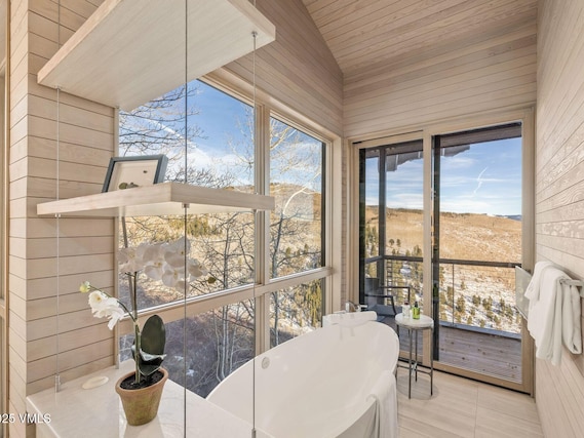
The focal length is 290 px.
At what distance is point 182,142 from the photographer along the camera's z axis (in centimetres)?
149

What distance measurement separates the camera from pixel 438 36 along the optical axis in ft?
8.70

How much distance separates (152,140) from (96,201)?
650 mm

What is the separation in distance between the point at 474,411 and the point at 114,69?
302 cm

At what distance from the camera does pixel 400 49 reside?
2.85 metres

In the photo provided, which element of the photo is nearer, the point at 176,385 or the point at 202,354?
the point at 176,385

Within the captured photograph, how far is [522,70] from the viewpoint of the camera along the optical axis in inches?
91.2

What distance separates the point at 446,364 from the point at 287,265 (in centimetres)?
181

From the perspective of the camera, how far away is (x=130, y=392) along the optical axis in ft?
3.01

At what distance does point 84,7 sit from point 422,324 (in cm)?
293

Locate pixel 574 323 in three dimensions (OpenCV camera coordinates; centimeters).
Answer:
(124, 46, 123)

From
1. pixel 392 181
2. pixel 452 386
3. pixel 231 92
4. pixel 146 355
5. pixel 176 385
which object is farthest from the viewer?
pixel 392 181

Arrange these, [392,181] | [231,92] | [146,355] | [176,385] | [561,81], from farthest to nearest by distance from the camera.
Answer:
[392,181] → [231,92] → [561,81] → [176,385] → [146,355]

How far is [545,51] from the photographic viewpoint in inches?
76.6

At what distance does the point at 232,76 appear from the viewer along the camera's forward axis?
199 centimetres

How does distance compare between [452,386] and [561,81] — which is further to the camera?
[452,386]

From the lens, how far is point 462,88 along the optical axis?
2.61 metres

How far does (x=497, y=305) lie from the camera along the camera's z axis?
8.34 ft

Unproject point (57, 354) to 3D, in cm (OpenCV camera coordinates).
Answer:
(-90, 52, 118)

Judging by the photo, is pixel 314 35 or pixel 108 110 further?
pixel 314 35

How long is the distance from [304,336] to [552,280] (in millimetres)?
1545

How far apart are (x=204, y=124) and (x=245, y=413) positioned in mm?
1704

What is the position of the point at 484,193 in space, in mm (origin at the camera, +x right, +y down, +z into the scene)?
(1767, -235, 2601)
